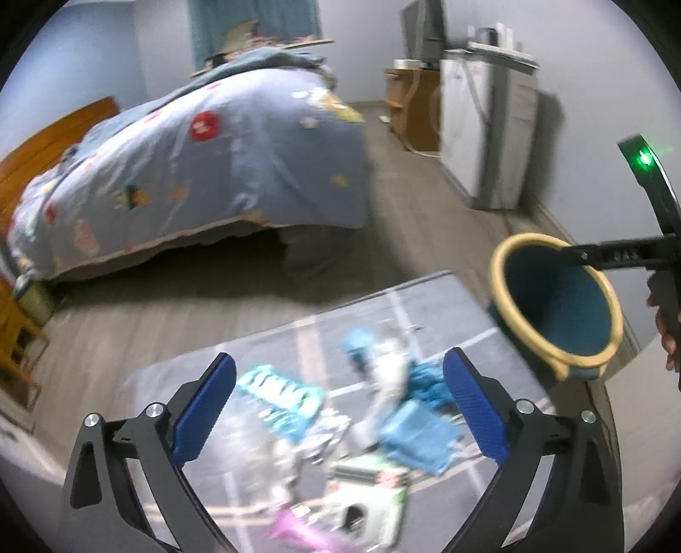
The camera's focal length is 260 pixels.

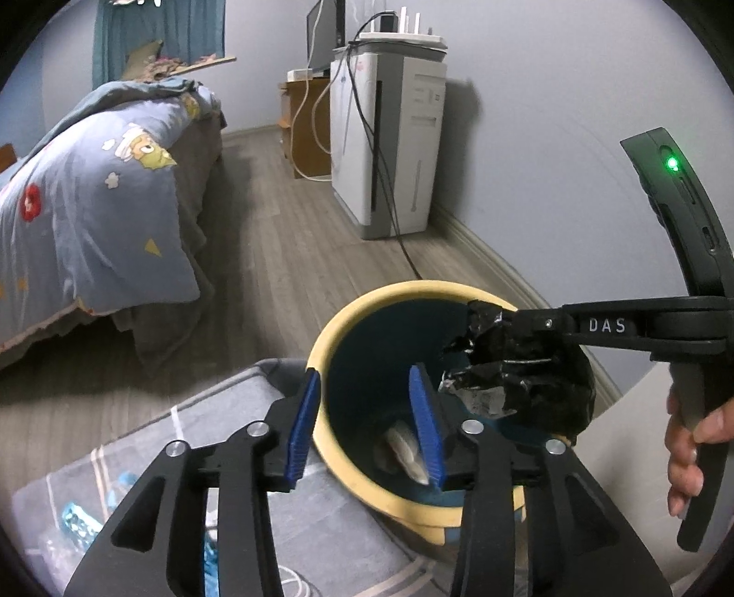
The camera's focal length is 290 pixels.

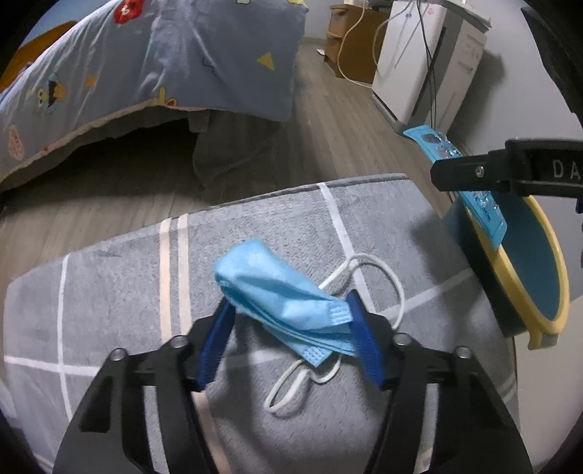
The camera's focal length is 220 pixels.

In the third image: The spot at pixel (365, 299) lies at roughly 0.139 m from the camera.
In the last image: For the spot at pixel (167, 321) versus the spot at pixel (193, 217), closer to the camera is the spot at pixel (167, 321).
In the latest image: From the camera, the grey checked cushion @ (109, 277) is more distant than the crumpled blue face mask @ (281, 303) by 0.030 m.
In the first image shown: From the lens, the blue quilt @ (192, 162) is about 0.492 m away.
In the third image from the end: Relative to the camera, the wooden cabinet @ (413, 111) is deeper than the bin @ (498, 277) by 0.850 m.
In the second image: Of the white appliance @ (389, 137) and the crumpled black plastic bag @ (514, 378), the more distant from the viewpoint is the white appliance.
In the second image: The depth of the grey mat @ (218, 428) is 0.219 m.
